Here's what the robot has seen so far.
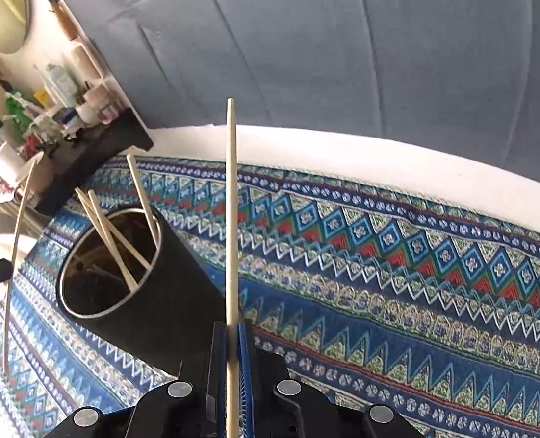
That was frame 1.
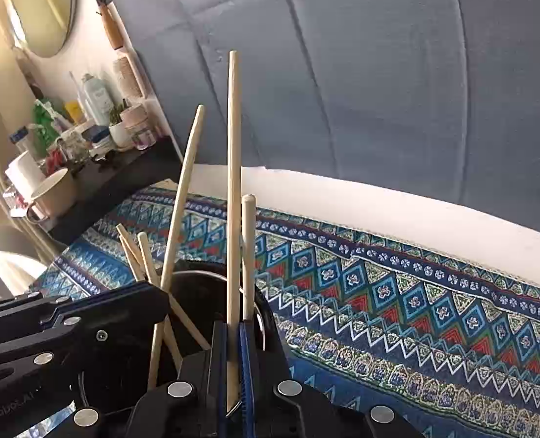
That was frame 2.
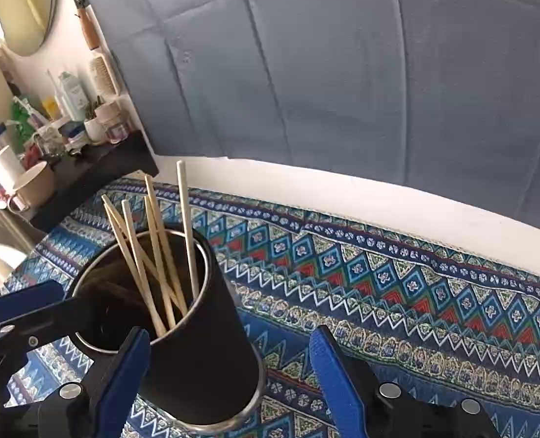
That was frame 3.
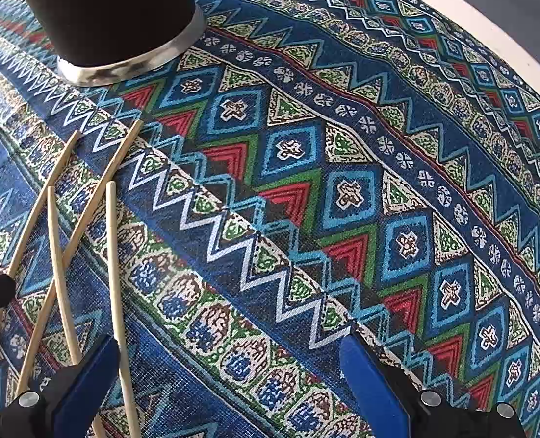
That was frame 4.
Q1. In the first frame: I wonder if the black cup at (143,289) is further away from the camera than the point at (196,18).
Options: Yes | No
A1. No

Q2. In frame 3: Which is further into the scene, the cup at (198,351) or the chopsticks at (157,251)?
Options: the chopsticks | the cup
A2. the chopsticks

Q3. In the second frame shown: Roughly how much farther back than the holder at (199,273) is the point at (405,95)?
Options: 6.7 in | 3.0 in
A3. 6.7 in

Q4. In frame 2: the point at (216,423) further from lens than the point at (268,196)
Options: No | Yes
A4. No

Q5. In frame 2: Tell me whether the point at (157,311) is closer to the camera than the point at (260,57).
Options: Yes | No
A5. Yes

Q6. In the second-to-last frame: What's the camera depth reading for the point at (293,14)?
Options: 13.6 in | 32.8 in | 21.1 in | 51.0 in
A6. 13.6 in

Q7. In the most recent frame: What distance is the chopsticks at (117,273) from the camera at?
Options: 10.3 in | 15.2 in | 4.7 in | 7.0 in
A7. 4.7 in

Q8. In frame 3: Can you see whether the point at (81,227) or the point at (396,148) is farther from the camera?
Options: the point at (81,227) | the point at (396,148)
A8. the point at (81,227)

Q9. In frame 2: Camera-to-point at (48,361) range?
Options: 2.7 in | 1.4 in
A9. 2.7 in

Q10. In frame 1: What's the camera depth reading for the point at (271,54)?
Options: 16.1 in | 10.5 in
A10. 16.1 in

